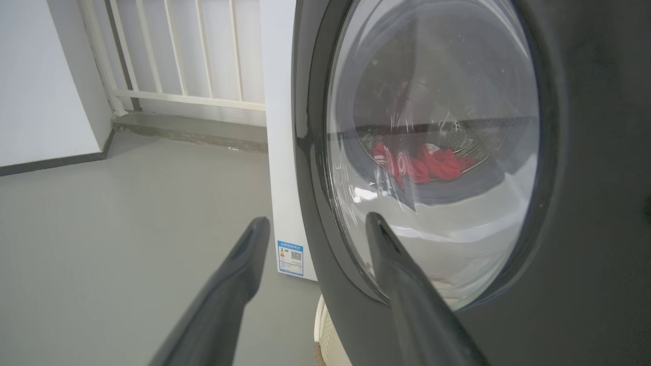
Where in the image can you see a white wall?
[41,81]

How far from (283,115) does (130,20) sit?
45.35 inches

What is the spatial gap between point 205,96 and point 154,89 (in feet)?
0.89

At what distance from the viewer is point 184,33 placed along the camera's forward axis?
3.479 feet

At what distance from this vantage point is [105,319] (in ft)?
1.61

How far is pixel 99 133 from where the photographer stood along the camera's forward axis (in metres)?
1.10

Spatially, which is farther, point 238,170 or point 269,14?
point 238,170

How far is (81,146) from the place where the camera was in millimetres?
1053

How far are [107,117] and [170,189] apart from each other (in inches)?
25.19

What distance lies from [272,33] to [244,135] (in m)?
0.92

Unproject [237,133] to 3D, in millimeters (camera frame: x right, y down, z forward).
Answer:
(-428, -215, 1255)

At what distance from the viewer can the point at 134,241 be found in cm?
69.0

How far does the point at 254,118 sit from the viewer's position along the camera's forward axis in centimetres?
132.1

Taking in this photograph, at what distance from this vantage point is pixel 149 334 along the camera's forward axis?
0.48m

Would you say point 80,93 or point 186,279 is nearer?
point 186,279

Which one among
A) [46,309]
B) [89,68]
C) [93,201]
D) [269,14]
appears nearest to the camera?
[269,14]

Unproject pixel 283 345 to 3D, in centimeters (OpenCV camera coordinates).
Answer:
(-7.9, 34.0, 49.9)

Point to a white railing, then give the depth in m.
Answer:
(183, 98), 1.203 m

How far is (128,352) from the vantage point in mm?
447
